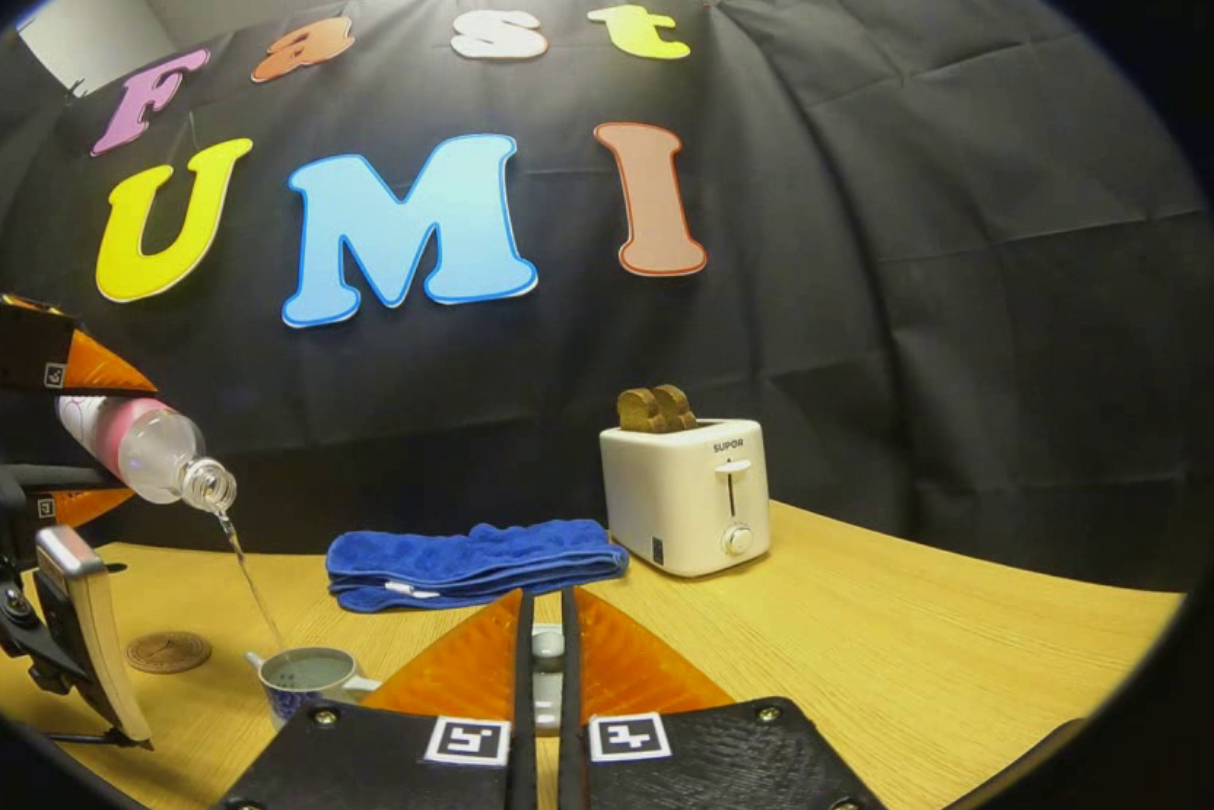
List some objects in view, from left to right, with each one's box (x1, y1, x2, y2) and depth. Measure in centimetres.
1. blue letter M: [282, 134, 537, 327], 65.9 cm
2. blue towel: [325, 520, 629, 612], 44.6 cm
3. brown letter I: [594, 123, 706, 276], 69.7 cm
4. white toaster: [600, 419, 770, 576], 40.9 cm

